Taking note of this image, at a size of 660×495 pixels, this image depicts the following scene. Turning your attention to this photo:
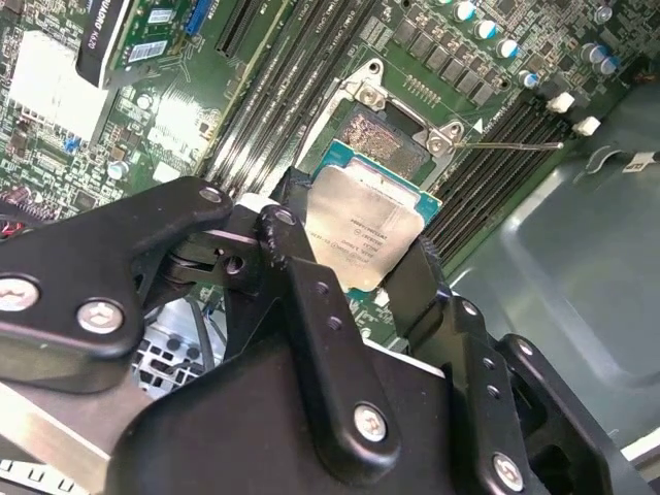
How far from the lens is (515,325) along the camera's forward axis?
0.680ft

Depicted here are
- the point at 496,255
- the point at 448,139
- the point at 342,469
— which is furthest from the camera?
the point at 496,255

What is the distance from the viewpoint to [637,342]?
149mm

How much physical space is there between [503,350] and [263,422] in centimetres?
7.8

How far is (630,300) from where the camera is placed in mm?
163

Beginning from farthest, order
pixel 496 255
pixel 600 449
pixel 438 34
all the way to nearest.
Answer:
pixel 496 255
pixel 438 34
pixel 600 449

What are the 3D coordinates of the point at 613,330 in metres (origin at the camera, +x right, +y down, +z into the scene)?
(0.114, 0.034, 0.162)

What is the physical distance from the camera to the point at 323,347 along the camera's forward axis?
7.3 cm

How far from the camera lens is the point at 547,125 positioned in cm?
22.1

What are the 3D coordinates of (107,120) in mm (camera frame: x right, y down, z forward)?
(-124, -70, 228)

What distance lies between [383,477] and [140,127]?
22.7cm

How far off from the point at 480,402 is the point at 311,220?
85mm

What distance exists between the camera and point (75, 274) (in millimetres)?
66

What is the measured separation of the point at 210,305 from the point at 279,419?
226mm

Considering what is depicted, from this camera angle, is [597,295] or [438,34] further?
[438,34]

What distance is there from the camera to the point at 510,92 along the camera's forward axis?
8.56 inches

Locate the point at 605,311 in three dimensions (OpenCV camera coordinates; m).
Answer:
(0.116, 0.028, 0.169)

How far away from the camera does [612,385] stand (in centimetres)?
14.6

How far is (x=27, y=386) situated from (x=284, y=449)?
0.038 m

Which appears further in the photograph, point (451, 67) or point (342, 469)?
point (451, 67)

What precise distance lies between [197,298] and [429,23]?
0.222 metres

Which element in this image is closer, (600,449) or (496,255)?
(600,449)

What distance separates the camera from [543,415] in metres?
0.100
